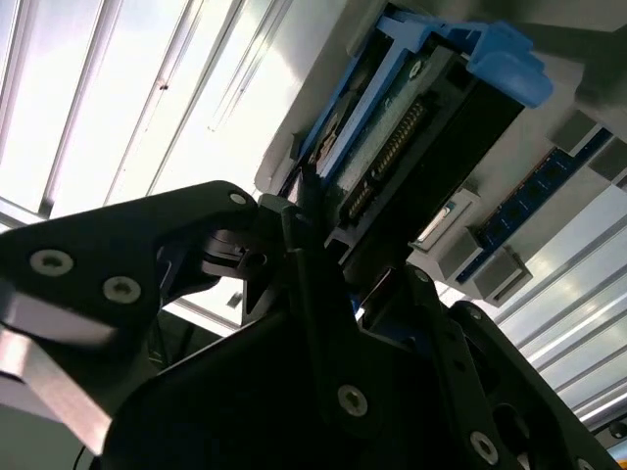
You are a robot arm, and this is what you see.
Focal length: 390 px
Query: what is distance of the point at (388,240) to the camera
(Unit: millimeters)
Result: about 118 millimeters
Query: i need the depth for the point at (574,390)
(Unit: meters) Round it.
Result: about 0.38 meters
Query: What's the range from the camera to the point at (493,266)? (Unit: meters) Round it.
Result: about 0.29 meters
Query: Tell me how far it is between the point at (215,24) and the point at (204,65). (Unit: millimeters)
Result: about 24 millimeters
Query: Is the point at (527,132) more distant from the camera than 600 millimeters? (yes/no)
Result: no
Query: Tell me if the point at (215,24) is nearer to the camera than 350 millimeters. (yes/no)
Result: yes
